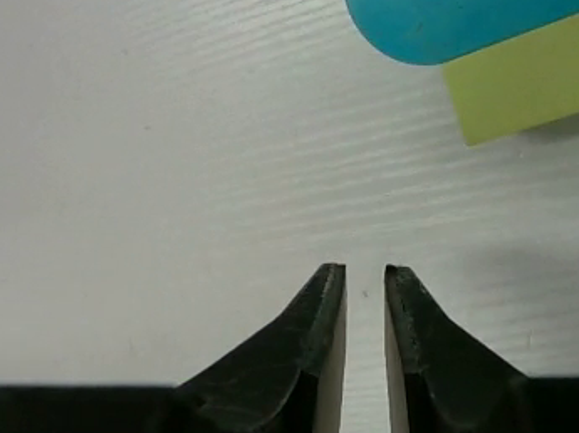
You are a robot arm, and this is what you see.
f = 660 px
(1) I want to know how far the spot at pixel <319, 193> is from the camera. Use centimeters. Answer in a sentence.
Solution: In this image, the depth of the spot at pixel <319, 193> is roughly 19.6cm.
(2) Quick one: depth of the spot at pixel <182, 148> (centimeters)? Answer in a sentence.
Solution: Relative to the camera, the spot at pixel <182, 148> sits at a depth of 21.7cm.
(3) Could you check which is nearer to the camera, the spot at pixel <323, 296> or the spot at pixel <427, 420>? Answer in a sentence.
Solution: Between the spot at pixel <323, 296> and the spot at pixel <427, 420>, the lens is nearest to the spot at pixel <427, 420>.
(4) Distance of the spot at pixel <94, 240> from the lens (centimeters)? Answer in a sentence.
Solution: Relative to the camera, the spot at pixel <94, 240> sits at a depth of 24.7cm.
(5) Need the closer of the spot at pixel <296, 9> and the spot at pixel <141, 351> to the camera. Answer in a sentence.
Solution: Depth-wise, of the spot at pixel <296, 9> and the spot at pixel <141, 351>, the nearer is the spot at pixel <296, 9>.
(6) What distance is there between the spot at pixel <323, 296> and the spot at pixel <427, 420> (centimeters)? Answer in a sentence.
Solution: The distance separating the spot at pixel <323, 296> and the spot at pixel <427, 420> is roughly 5.9cm.
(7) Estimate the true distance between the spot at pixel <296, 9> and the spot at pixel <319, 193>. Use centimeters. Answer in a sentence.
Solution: The spot at pixel <296, 9> and the spot at pixel <319, 193> are 5.3cm apart.
